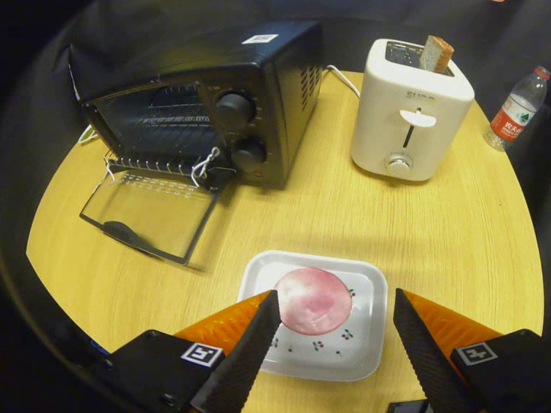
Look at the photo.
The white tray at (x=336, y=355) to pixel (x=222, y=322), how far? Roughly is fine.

Straight-line distance, the white tray at (x=336, y=355) to pixel (x=222, y=322): 15 centimetres.

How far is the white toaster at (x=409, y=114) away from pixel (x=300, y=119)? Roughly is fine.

Between the white toaster at (x=409, y=114) and pixel (x=300, y=119), the distance is 15 centimetres.

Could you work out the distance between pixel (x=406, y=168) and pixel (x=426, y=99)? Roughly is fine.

distance from pixel (x=406, y=168) to pixel (x=426, y=99) is roughly 11 centimetres

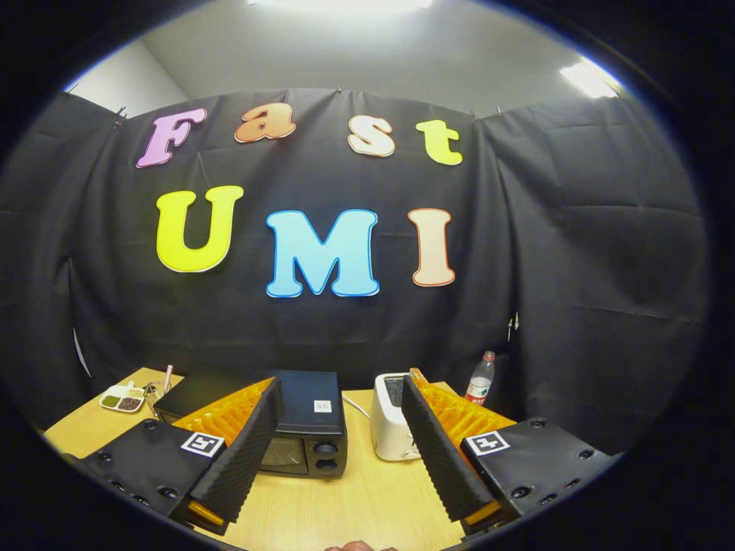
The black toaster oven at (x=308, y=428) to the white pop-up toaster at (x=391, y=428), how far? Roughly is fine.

Straight-line distance, the black toaster oven at (x=308, y=428) to the white pop-up toaster at (x=391, y=428): 17 centimetres.

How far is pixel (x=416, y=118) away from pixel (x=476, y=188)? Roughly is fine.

Between pixel (x=416, y=118) and pixel (x=476, y=188), the distance is 45 centimetres.

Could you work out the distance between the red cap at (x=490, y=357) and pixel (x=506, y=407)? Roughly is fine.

distance from the red cap at (x=490, y=357) to pixel (x=506, y=407) is roughly 41 centimetres

